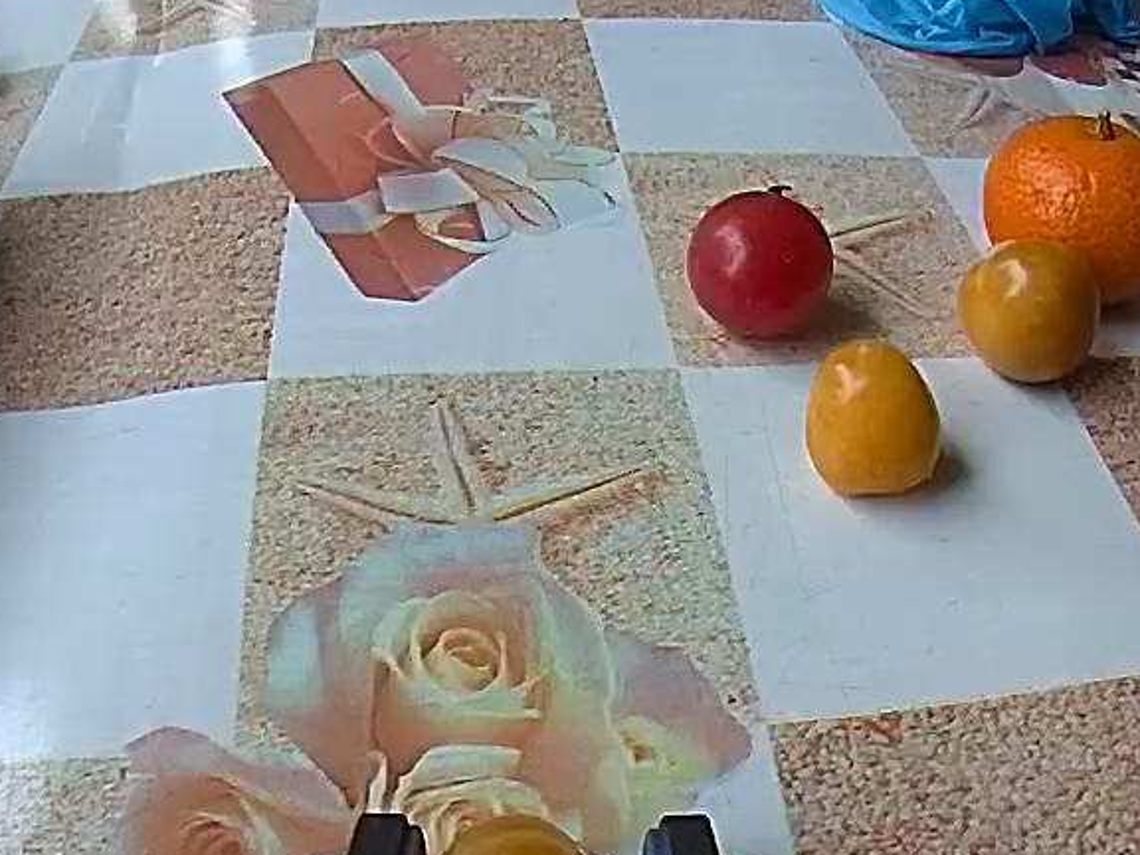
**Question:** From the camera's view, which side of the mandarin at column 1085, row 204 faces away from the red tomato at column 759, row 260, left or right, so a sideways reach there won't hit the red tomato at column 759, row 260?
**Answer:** right

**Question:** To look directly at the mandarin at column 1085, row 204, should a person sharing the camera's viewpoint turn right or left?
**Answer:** right

